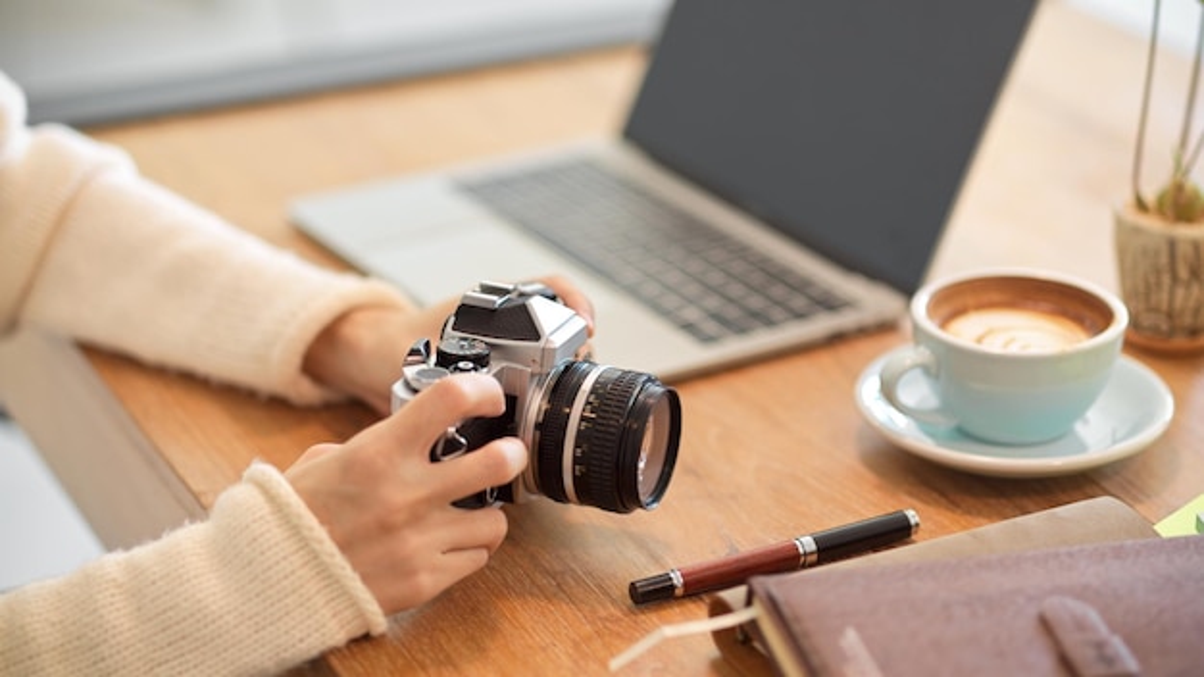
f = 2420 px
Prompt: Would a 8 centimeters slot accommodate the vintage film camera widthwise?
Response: No

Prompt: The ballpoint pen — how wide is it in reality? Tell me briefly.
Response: 1.2 centimeters wide.

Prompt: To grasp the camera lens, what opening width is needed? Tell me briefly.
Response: 6.6 centimeters or so.

